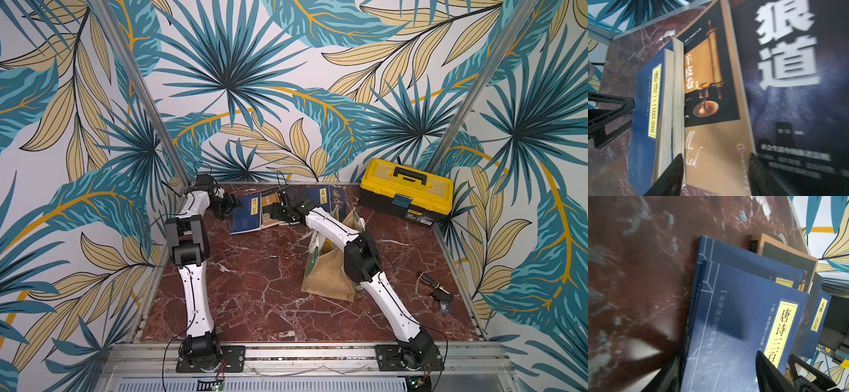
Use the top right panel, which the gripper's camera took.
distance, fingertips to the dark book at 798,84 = 9.6 cm
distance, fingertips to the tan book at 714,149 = 2.2 cm
